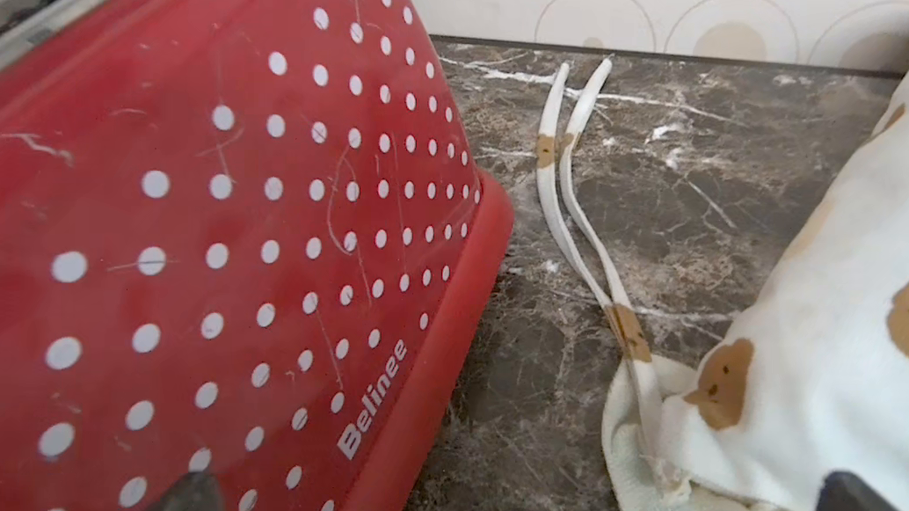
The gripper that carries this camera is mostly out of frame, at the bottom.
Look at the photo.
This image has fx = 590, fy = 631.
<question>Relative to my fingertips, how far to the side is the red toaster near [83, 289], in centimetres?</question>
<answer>9.4 centimetres to the left, approximately.</answer>
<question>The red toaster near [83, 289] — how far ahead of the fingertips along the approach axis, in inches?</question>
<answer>The red toaster near [83, 289]: 1.6 inches.</answer>
